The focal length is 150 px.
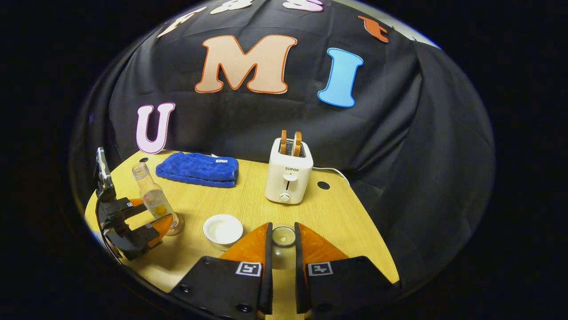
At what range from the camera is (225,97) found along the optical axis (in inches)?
18.83

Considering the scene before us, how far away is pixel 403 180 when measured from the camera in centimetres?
53.5

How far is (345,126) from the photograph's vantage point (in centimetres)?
53.5

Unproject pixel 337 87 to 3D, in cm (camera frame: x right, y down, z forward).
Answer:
(20.5, -34.1, 45.5)

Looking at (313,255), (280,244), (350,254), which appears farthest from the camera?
(350,254)

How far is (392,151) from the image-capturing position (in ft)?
1.867

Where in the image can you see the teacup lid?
[283,237]

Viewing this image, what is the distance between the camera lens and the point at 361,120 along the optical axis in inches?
20.05

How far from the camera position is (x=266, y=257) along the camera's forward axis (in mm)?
81

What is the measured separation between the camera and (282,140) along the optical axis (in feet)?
1.394

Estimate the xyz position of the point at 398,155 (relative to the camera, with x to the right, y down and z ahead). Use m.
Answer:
(0.589, -0.050, 0.566)

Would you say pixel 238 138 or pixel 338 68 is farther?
pixel 238 138

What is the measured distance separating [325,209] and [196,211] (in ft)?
1.319

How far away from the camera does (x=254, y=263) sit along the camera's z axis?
68 millimetres

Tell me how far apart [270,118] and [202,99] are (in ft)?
1.039

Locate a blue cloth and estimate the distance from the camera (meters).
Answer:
(198,170), 0.459 meters

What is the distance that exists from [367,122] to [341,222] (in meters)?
0.461

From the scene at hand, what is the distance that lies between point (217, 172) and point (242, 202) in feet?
0.512

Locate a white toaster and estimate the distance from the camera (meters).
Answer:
[288, 175], 0.375 meters

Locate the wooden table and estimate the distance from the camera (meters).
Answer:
(248, 200), 0.429 meters

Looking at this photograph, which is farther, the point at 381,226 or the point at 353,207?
the point at 381,226
